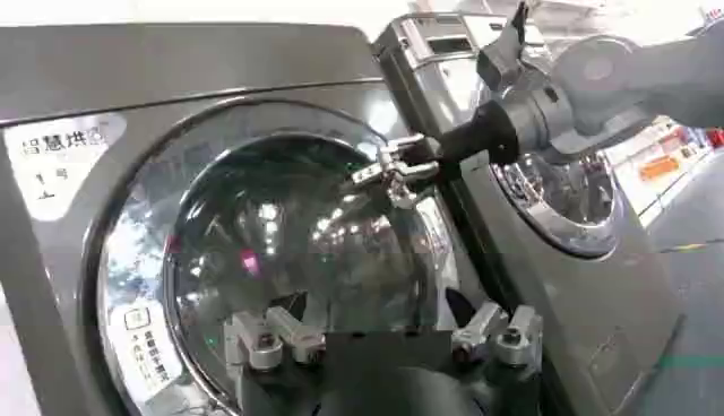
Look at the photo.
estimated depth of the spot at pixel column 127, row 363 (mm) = 409
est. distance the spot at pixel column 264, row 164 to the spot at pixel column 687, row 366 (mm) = 1149
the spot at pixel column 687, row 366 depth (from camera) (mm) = 950
